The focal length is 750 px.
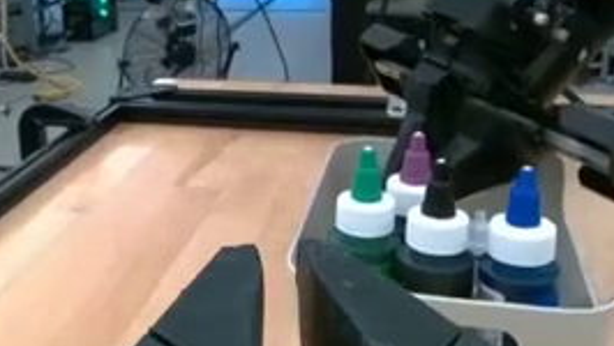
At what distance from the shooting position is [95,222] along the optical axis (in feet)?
1.878

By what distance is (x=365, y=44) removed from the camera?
492 mm

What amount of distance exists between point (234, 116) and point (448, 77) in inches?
14.94

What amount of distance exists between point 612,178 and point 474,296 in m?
0.102

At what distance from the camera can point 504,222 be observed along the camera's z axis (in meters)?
0.351

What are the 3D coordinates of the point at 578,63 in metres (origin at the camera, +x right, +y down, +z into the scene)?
(0.147, -0.061, 0.432)

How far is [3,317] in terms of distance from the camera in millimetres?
449

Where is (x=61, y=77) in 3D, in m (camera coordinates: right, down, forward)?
(-1.426, -0.553, 4.166)

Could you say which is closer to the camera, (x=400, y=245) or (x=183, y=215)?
(x=400, y=245)

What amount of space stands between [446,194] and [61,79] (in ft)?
13.352

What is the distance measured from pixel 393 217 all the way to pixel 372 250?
0.73 inches

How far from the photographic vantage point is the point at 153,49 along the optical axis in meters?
3.672

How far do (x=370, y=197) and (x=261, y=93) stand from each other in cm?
48.6

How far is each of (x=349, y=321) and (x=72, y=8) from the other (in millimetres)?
5273

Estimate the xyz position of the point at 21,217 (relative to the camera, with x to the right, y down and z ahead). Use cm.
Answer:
(-23.0, 3.7, 58.0)

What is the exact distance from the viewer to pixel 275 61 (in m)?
3.419

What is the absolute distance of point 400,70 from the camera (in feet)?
1.566

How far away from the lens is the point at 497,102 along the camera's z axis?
0.434 meters

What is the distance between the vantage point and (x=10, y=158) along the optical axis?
299.4 cm

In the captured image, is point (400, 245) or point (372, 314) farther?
point (400, 245)

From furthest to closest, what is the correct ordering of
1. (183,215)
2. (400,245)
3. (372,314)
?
1. (183,215)
2. (400,245)
3. (372,314)

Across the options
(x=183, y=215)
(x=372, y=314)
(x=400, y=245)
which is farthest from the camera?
(x=183, y=215)

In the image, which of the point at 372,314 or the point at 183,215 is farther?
the point at 183,215
